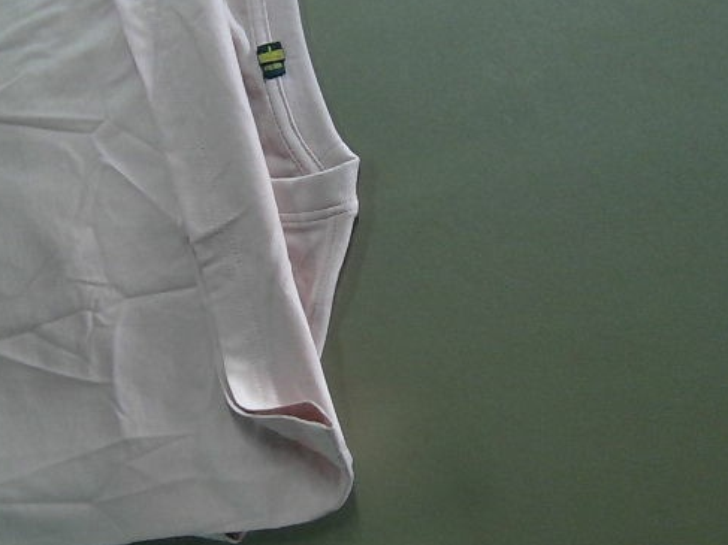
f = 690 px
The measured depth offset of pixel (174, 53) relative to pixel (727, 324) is 6.0 cm.
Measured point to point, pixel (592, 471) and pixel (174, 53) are 26.5 cm apart.
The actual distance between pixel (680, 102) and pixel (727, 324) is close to 9.1 cm.
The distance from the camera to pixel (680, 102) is 28.4 cm.
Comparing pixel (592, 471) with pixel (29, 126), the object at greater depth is pixel (29, 126).
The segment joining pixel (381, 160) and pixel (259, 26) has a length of 8.9 cm.
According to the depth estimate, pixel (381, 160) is 30.8 cm from the camera.
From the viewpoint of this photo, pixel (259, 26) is 32.7 cm away.
